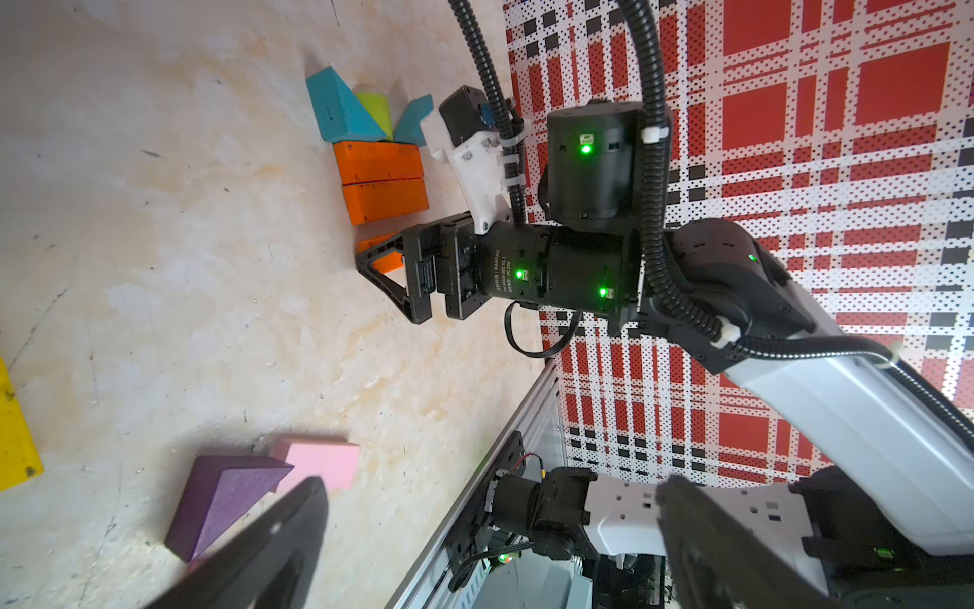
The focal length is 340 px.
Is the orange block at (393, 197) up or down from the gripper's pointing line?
up
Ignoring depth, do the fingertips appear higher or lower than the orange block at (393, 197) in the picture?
lower
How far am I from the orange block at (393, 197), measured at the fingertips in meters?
0.260 metres
